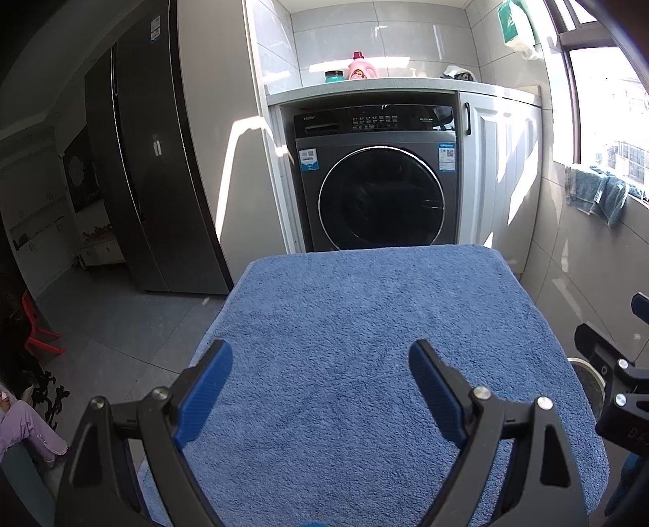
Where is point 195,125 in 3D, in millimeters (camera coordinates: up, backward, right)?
(586, -765, -497)

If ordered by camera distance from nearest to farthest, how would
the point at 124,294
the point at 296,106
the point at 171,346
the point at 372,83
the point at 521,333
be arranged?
the point at 521,333 → the point at 372,83 → the point at 296,106 → the point at 171,346 → the point at 124,294

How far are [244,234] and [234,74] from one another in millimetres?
657

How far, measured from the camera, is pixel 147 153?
0.905 metres

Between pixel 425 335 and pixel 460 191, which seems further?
pixel 460 191

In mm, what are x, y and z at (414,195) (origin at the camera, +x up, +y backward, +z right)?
(283, -827, 340)

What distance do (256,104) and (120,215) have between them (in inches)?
44.99

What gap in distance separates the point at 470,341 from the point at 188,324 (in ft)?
4.245

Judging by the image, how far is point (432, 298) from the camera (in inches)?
15.48

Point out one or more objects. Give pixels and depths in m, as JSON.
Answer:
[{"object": "blue towel", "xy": [377, 349], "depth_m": 0.324}, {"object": "dark fridge", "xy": [154, 162], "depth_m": 0.929}, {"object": "pink bottle", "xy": [361, 67], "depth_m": 1.004}, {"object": "white counter", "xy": [390, 87], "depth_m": 0.670}, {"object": "dark washing machine", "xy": [377, 178], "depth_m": 0.826}]

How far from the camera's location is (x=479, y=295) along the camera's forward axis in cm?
37.4

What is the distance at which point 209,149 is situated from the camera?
0.817 m

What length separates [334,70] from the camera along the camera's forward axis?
3.622ft

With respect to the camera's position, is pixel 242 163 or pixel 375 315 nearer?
pixel 375 315

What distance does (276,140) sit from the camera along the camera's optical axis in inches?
33.45

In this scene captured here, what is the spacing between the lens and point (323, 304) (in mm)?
426

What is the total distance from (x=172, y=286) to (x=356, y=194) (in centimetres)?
124.1

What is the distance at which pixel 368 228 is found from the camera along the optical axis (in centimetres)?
94.0
